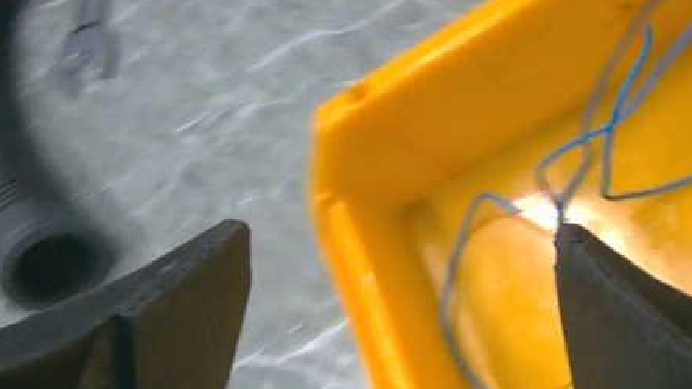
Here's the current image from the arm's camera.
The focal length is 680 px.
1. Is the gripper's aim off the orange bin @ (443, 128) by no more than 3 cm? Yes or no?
No.
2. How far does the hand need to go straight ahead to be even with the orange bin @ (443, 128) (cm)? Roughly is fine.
Looks like 8 cm.
